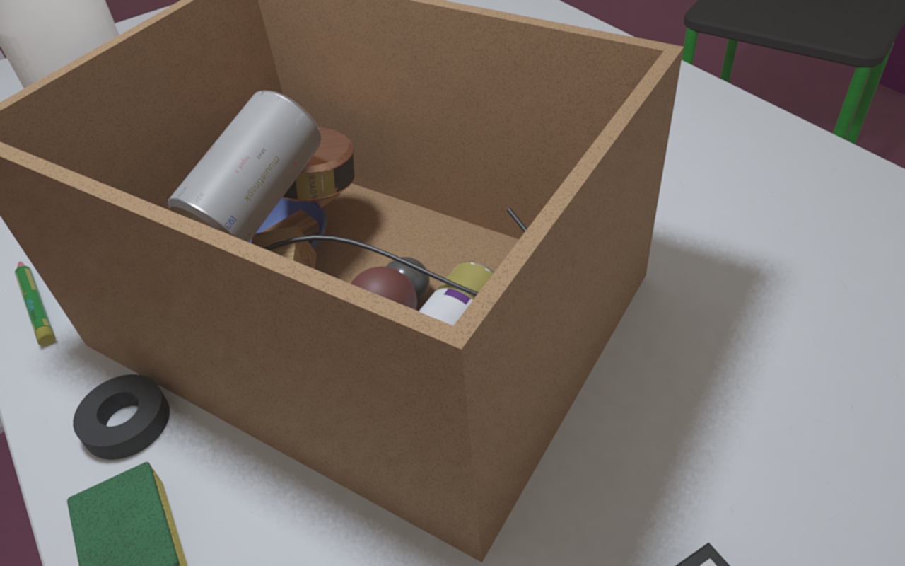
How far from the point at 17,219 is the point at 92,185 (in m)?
0.13

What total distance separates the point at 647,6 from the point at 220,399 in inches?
104.06

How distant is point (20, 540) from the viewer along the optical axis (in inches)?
54.60

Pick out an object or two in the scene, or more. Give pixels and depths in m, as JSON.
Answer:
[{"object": "can", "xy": [249, 166], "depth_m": 0.550}]

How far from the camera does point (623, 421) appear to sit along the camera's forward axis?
21.55 inches

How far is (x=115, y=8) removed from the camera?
10.112 ft

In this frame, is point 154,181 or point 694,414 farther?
point 154,181

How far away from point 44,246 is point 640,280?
0.47 metres

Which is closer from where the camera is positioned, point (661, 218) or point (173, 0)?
point (661, 218)

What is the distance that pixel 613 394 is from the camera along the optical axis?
1.854 feet

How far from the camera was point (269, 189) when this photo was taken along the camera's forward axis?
0.56 m

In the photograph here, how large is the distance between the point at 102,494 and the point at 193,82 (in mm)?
348

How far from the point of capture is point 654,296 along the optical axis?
24.96 inches

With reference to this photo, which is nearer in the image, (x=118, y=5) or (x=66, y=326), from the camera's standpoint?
(x=66, y=326)

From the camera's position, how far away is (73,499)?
1.636ft

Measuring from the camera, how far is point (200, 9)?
61.7 cm

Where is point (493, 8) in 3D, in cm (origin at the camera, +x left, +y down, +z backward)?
(-6.0, -39.6, -105.0)

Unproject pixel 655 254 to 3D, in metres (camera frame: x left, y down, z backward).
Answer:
(-0.187, -0.026, -0.671)
